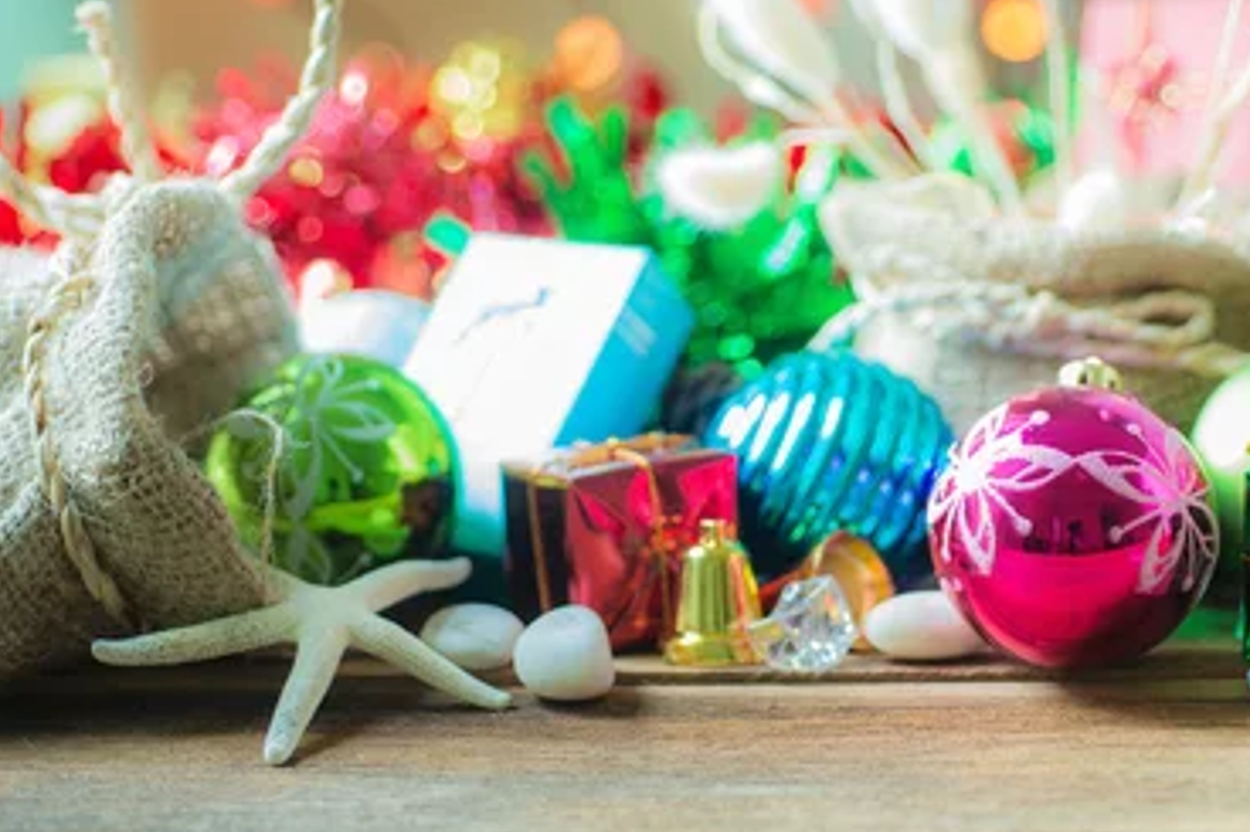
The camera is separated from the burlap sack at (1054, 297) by 68 centimetres.
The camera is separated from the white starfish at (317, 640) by 61 centimetres.
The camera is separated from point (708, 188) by 70 centimetres.
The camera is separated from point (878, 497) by 67 centimetres.
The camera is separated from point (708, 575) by 63 centimetres.
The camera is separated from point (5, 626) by 60 centimetres.
